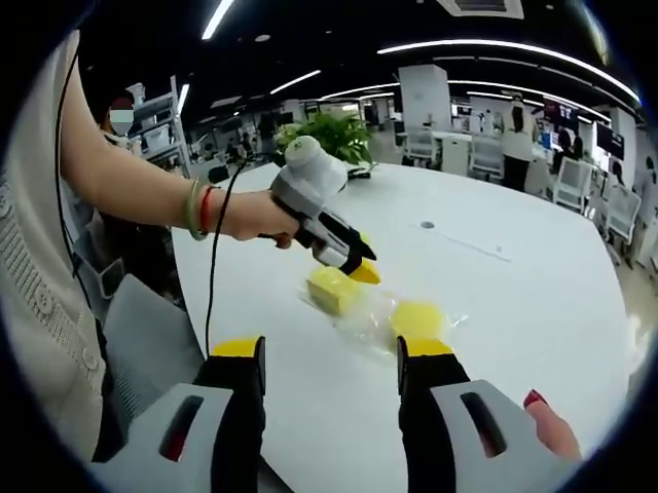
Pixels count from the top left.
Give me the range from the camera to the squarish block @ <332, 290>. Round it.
~14 inches
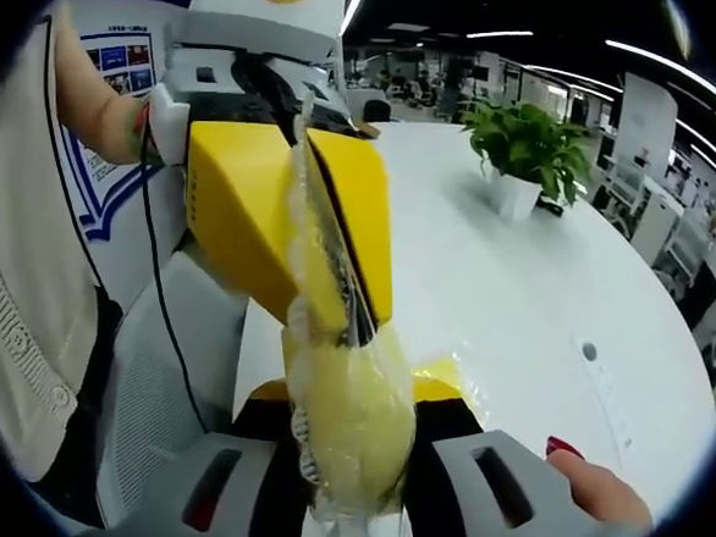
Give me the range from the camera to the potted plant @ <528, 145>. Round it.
~18 inches
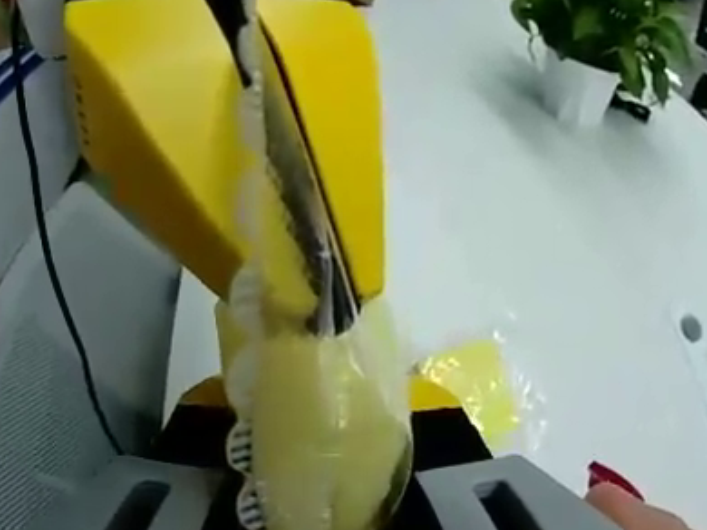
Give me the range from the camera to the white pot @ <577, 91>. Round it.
~21 inches
